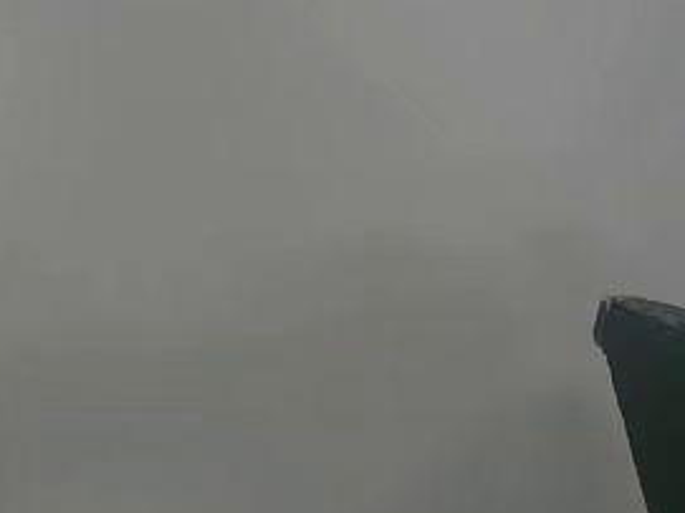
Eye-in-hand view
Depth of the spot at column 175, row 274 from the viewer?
I'd say 11.7cm.
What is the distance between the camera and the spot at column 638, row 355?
Estimated at 9.8cm.
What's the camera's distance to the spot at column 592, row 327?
About 11.5cm.
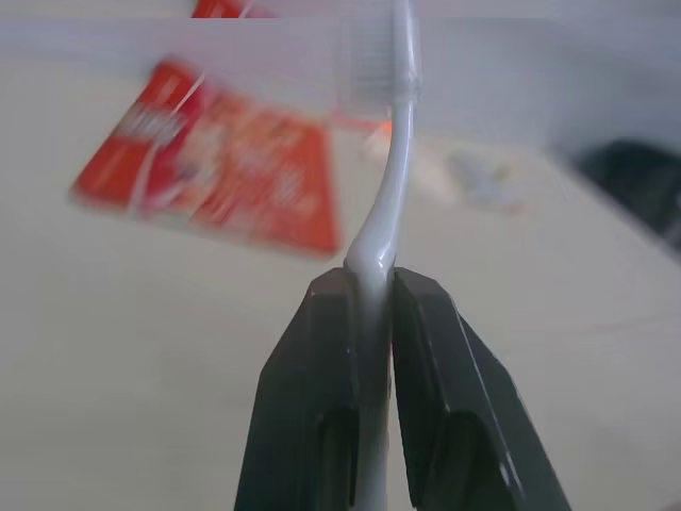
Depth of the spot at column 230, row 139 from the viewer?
I'd say 41.0cm.
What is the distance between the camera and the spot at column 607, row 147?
Estimated at 87.3cm.
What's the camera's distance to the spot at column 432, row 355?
About 6.4cm.
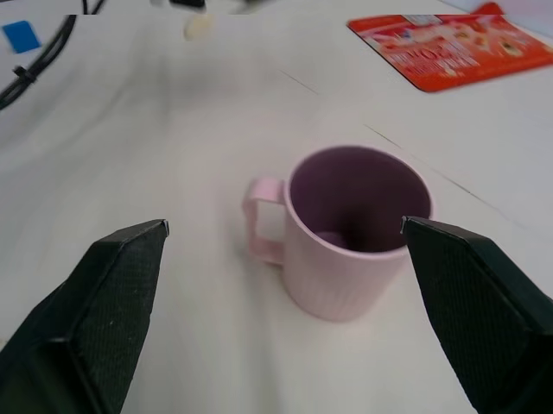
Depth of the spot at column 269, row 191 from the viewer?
I'd say 20.6cm.
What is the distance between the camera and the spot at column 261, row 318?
Estimated at 24.4cm.
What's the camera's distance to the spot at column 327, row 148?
About 21.0cm.
